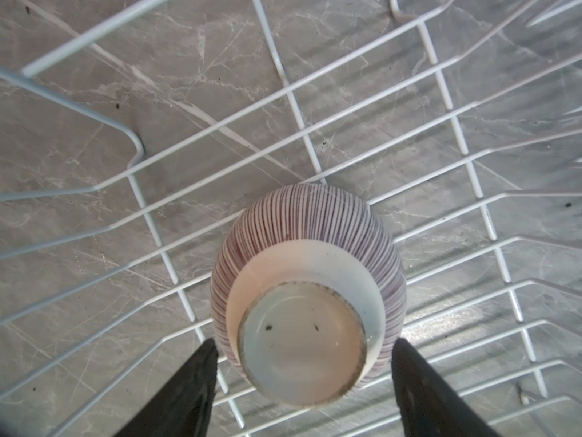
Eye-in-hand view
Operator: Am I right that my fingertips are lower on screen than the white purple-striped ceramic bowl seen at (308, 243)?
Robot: Yes.
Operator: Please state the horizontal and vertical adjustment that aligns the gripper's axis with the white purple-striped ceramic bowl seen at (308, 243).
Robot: It's 0.1 in to the right and 1.2 in up.
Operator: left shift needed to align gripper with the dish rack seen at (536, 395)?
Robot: no
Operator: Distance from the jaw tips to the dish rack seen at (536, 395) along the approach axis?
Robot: 1.6 in or so.
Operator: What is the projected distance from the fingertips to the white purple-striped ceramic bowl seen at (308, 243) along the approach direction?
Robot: 1.0 in in the pointing direction.
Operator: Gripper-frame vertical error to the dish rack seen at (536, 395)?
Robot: The gripper's vertical error to the dish rack seen at (536, 395), expressed in its own frame, is 4.0 in down.
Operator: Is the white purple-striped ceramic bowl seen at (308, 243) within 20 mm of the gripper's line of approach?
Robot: no
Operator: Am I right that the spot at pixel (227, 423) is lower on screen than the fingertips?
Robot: Yes.
